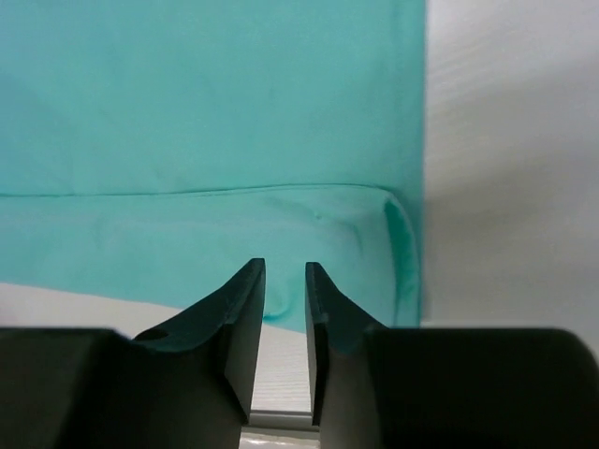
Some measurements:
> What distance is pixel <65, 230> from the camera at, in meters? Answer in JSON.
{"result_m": 0.321}
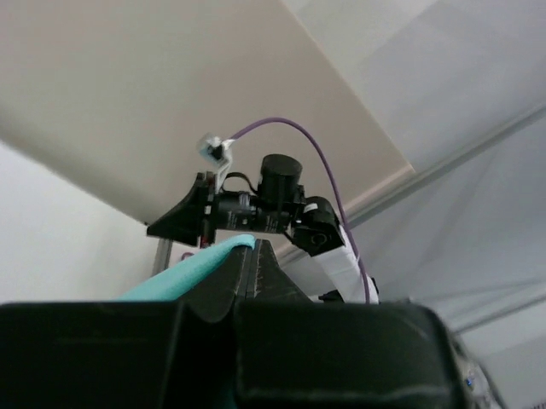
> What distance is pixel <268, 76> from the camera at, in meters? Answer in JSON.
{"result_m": 0.663}
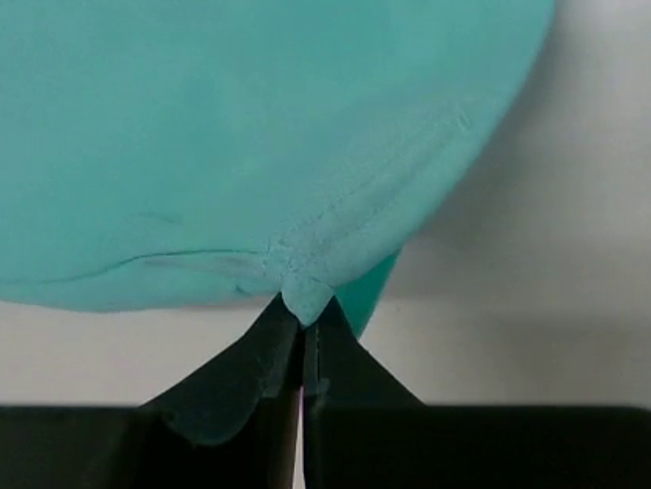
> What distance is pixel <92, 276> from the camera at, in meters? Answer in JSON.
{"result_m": 0.262}
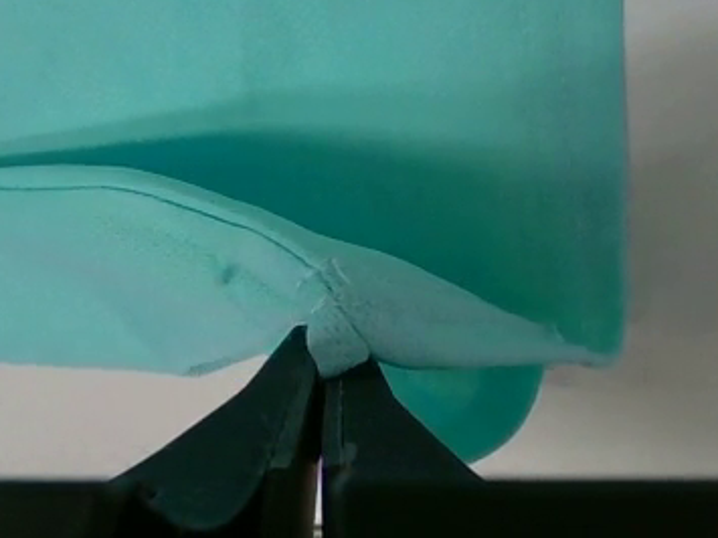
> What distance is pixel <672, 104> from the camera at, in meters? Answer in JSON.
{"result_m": 0.146}
